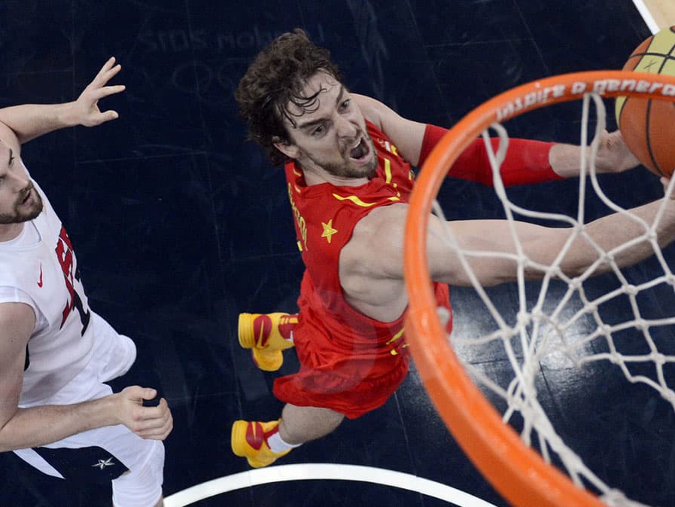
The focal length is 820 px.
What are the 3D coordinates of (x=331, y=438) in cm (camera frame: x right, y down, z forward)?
(-3, 80, 360)

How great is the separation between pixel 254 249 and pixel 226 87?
1.14 metres

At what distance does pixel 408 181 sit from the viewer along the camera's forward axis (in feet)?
9.58

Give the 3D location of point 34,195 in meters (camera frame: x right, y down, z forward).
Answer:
(-0.97, -0.19, 2.66)

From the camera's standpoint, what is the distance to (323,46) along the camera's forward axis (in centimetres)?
495

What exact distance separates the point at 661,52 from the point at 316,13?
125 inches

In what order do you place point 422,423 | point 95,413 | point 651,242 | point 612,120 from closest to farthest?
point 651,242 < point 95,413 < point 422,423 < point 612,120

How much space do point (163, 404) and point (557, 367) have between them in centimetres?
194

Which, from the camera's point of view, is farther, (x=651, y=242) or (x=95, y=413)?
(x=95, y=413)

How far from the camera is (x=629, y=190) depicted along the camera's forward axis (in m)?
4.31

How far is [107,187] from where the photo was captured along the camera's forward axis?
433 centimetres

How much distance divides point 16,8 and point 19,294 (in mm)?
3245

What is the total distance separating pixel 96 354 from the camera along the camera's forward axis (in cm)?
316

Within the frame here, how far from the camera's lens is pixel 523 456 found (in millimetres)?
1400

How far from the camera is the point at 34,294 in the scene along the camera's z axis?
8.61 ft

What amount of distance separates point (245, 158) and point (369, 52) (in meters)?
1.09

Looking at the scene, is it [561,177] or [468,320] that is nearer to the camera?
[561,177]

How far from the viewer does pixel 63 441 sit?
2893mm

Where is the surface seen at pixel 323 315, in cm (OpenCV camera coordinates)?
(-5, 23, 309)

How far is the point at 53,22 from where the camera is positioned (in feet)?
16.6

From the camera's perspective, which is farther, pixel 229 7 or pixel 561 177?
pixel 229 7

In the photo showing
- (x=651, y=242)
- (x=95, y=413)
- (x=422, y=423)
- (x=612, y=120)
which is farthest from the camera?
(x=612, y=120)

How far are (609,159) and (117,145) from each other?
109 inches
